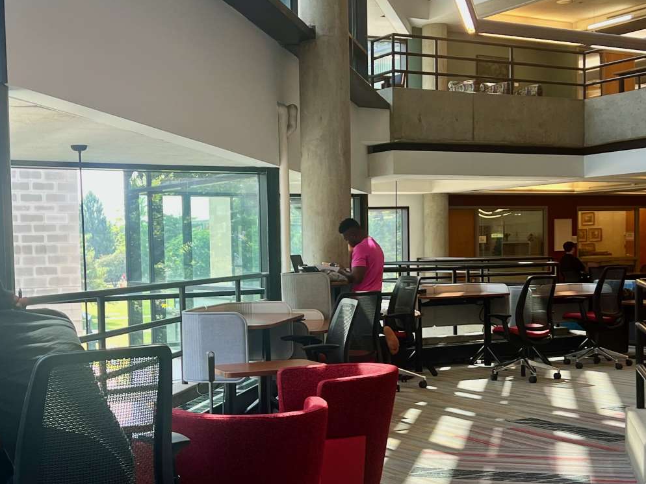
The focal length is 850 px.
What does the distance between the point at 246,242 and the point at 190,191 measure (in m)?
0.92

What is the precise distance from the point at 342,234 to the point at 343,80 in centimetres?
222

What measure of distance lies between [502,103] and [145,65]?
30.7ft

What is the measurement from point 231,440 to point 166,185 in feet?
23.1

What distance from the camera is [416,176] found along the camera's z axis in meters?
13.5

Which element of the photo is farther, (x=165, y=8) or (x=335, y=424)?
(x=165, y=8)

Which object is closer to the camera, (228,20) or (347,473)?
(347,473)

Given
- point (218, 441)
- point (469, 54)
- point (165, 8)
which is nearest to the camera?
point (218, 441)

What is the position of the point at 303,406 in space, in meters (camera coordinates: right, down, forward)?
(-0.10, 0.85, 4.36)

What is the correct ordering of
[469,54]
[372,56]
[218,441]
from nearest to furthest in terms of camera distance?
[218,441], [372,56], [469,54]

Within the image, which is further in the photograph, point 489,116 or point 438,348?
point 489,116

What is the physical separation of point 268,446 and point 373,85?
1138 centimetres

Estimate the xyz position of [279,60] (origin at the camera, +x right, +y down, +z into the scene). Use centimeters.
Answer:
(-50, -205, 978)

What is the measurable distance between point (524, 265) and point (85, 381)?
10151mm

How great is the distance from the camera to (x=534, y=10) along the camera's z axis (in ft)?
60.4

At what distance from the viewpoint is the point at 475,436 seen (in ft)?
20.0

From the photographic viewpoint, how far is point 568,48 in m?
19.7

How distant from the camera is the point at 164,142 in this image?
326 inches

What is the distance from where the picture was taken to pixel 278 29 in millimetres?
9013

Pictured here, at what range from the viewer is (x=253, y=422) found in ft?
10.7

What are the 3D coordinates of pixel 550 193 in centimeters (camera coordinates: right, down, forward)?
(561, -120, 2156)

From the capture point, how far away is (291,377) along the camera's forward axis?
4.44 meters

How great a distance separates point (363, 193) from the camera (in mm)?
13745
